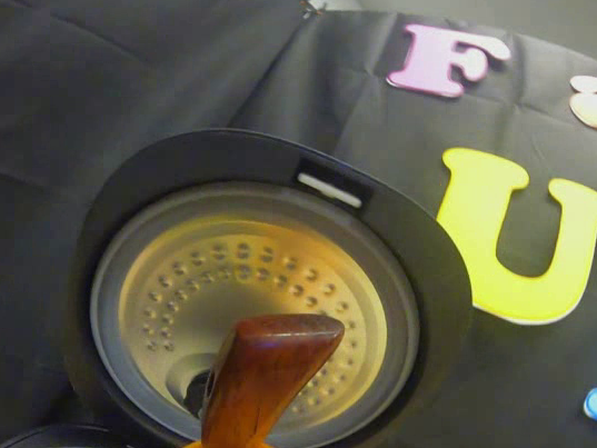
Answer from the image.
Estimate the distance from the camera to the surface at [176, 95]. (Unit: centimetres)
Answer:
Close to 90.4 centimetres.
Tell which is farther away: the surface at [139, 46] or the surface at [129, 290].
Answer:
The farther one is the surface at [139, 46].
I'm wondering how far the surface at [129, 290] is from the surface at [78, 161]. (Unit: centimetres)
Answer:
Around 69.5 centimetres, point to point.
Quick sanity check: the surface at [78, 161] more than 100 centimetres out from the camera? (yes/no)
Answer:
no
At what distance from the camera does the surface at [67, 78] appear, in centimetres?
Answer:
Roughly 64.3 centimetres.
What's the depth of the surface at [165, 268] in this frame, in centimetres?
Answer:
Roughly 18.5 centimetres from the viewpoint.
